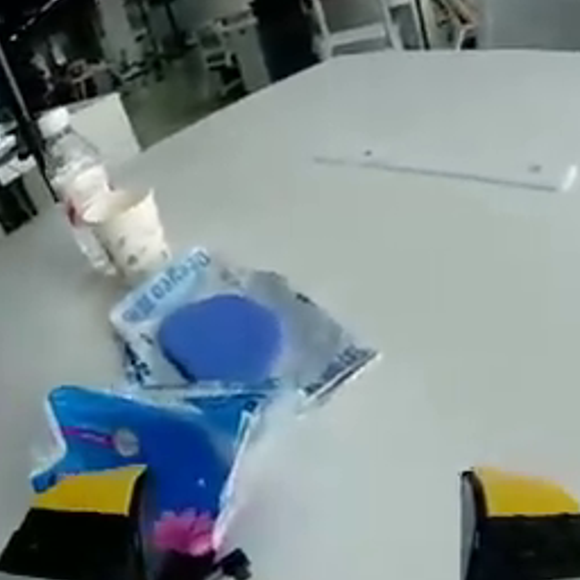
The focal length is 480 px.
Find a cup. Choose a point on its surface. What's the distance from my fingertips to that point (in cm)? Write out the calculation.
Where the fingertips would meet: at (338, 459), depth ≈ 12.8 cm
Cup: at (125, 223), depth ≈ 38.1 cm
Forward = object depth − fingertip depth = 38.1 − 12.8 = 25.3 cm
Right of the fingertips ≈ -15.6 cm
Down from the fingertips ≈ -9.1 cm
Distance = √(forward² + right² + down²) = √(25.3² + (-15.6)² + (-9.1)²) = 31.1 cm
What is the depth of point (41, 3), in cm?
430.3
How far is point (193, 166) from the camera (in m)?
0.696
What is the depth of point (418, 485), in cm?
20.2
